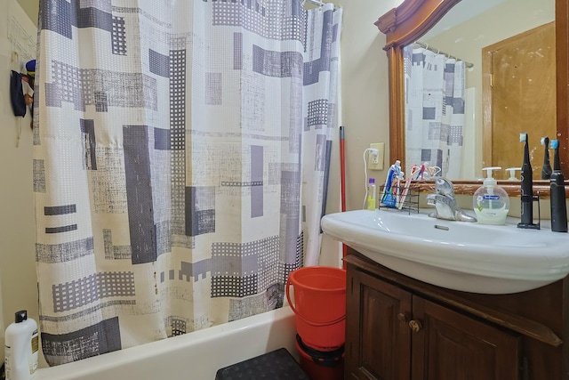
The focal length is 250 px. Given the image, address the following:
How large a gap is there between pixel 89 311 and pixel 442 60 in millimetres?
1677

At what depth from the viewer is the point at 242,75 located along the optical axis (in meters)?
1.17

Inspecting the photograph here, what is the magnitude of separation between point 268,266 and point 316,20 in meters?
1.37

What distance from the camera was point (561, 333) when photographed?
0.44 metres

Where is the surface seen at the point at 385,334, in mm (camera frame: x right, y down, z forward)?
(299, 427, 751)

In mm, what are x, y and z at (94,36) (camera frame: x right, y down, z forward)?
(-687, -557, 918)

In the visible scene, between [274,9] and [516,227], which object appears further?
[274,9]

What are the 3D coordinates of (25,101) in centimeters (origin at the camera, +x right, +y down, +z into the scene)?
(-127, -44, 124)

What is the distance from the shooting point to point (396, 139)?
46.1 inches

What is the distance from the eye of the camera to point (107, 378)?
90 centimetres

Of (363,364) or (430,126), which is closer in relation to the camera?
(363,364)

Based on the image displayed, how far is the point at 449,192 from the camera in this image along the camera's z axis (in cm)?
86

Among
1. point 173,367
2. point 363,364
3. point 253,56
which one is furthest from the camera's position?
point 253,56

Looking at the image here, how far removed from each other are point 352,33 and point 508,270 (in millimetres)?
1390

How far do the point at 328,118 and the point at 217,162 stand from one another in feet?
2.17

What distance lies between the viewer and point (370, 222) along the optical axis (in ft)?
2.97

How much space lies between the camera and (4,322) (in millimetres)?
1078

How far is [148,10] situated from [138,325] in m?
1.26

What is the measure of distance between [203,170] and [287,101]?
0.56 meters

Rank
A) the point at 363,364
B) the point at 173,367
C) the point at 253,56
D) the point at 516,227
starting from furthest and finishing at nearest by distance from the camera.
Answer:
the point at 253,56 → the point at 173,367 → the point at 363,364 → the point at 516,227

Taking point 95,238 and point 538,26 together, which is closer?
point 538,26

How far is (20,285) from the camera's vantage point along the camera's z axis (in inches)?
49.8

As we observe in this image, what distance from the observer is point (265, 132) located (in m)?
1.26
